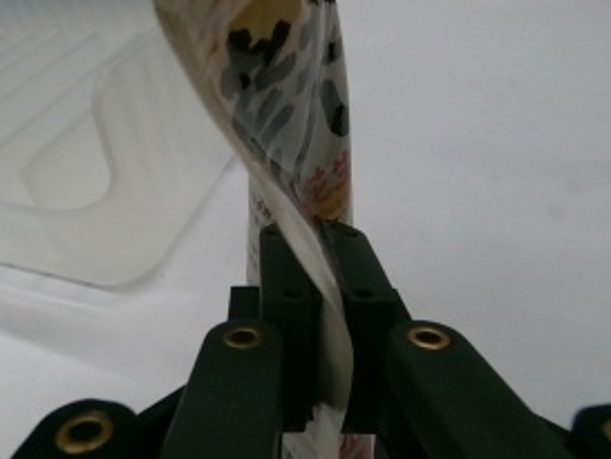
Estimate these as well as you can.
When the spot at pixel (522, 36) and the spot at pixel (330, 422) are compared by distance to the camera, the closer is the spot at pixel (330, 422).
Between the spot at pixel (354, 157) and the spot at pixel (269, 350), the lens is nearest to the spot at pixel (269, 350).
Along the camera's viewing axis, the spot at pixel (567, 319) is 178 mm out.
Measured from the camera, the spot at pixel (157, 97) is 176 mm away.
From the lens, the spot at pixel (59, 162) is about 181 mm away.
